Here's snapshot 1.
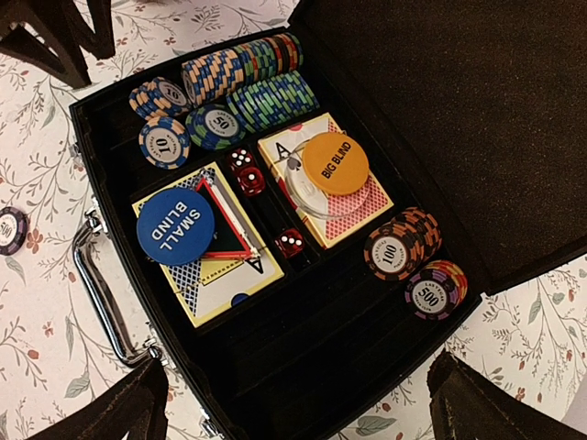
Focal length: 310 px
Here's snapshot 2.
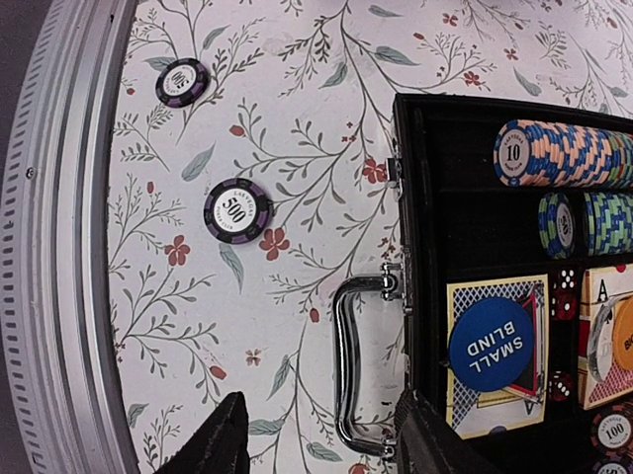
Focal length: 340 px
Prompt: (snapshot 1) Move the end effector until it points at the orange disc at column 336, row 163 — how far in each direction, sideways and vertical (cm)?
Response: 2.7 cm right and 3.2 cm up in the gripper frame.

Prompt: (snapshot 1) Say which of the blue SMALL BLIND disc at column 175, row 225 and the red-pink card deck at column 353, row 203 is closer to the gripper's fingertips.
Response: The blue SMALL BLIND disc is the nearer one.

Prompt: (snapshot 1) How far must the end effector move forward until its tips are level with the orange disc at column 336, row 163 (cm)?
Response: Roughly 14.3 cm ahead of the tips.

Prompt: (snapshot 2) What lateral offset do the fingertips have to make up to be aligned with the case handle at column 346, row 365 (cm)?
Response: Probably 1.5 cm right.

